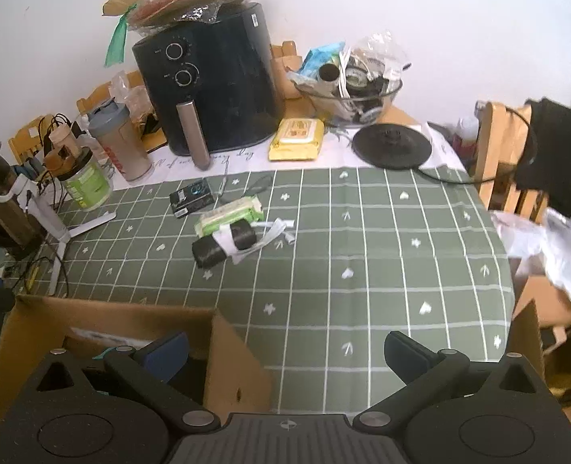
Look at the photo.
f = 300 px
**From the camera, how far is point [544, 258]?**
about 35.7 centimeters

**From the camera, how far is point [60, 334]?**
about 27.4 centimeters

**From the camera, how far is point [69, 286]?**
about 44.6 centimeters

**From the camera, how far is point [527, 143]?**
about 38.6 centimeters

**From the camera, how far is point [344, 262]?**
about 38.9 centimeters

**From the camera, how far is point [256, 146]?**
about 60.7 centimeters

